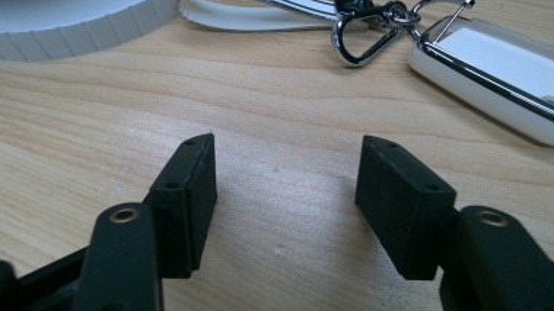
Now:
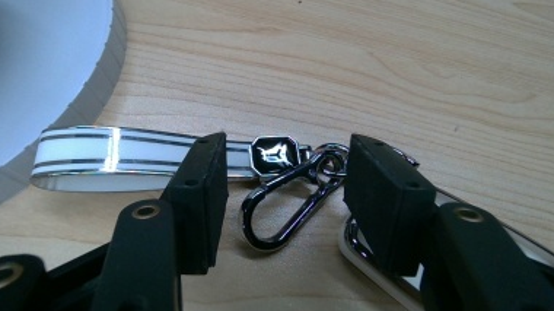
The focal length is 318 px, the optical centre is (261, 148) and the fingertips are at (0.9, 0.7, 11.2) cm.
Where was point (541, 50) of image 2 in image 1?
out of view
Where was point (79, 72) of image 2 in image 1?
out of view
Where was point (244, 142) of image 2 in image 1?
out of view
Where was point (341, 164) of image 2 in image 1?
[407, 13]
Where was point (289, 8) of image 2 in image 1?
out of view
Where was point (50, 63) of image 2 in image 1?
out of view
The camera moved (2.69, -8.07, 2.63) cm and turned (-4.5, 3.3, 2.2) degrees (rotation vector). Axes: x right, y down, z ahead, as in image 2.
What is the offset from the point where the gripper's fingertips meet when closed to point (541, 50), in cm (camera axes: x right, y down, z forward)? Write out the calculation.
Match in image 1: out of view, so can't triangulate
Estimated depth ~ 15.6 cm
Right of the camera ~ 13.9 cm
Down from the camera ~ -4.9 cm
From the fingertips = (right, down, depth) - fingertips = (13.9, -4.9, 15.6) - (0.9, 0.7, 11.2) = (13.0, -5.6, 4.4) cm
Would the fingertips close on that exact spot? no
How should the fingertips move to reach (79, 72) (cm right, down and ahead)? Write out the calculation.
Match in image 1: out of view, so can't triangulate
Estimated depth ~ 12.1 cm
Right of the camera = (x - centre x) * depth / focal length = (79 - 261) * 12.1 / 318 = -6.9 cm
Down from the camera = (y - centre y) * depth / focal length = (72 - 148) * 12.1 / 318 = -2.9 cm
From the fingertips = (right, down, depth) - fingertips = (-6.9, -2.9, 12.1) - (0.9, 0.7, 11.2) = (-7.8, -3.6, 0.9) cm
Would the fingertips close on that exact spot? no
